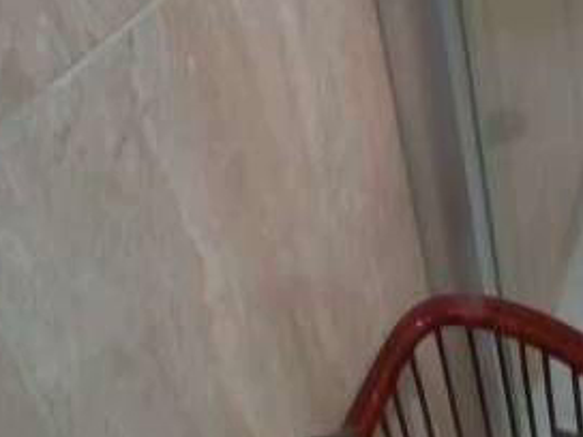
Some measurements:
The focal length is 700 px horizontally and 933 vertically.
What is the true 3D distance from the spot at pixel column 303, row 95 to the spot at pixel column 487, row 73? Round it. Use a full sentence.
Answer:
The direct distance between the spot at pixel column 303, row 95 and the spot at pixel column 487, row 73 works out to 5 inches.
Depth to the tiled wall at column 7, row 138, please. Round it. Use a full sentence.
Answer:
The picture puts the tiled wall at column 7, row 138 at a depth of 9 inches.
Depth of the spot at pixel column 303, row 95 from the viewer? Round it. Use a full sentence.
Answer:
Relative to the camera, the spot at pixel column 303, row 95 sits at a depth of 14 inches.
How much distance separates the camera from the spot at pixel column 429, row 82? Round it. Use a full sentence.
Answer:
The depth of the spot at pixel column 429, row 82 is 15 inches.
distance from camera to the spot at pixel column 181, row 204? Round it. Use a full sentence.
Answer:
Measured from the camera, the spot at pixel column 181, row 204 is 11 inches away.
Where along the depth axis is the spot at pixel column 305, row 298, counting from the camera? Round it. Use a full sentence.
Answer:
From the lens, the spot at pixel column 305, row 298 is about 14 inches away.
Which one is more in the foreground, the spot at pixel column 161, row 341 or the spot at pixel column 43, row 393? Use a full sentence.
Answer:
Looking at the spot at pixel column 161, row 341 and the spot at pixel column 43, row 393, what sits nearer the lens is the spot at pixel column 43, row 393.
